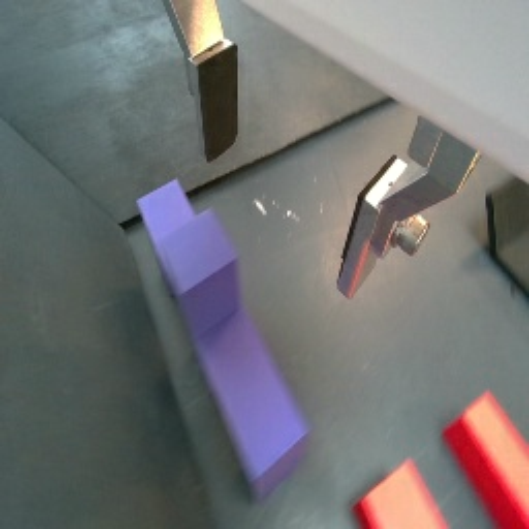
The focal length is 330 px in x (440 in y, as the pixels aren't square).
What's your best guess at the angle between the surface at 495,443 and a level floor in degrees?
About 0 deg.

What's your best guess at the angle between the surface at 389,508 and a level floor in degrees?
About 1 deg.

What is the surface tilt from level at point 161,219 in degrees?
About 0 deg.

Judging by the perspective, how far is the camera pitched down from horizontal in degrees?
About 54 deg.

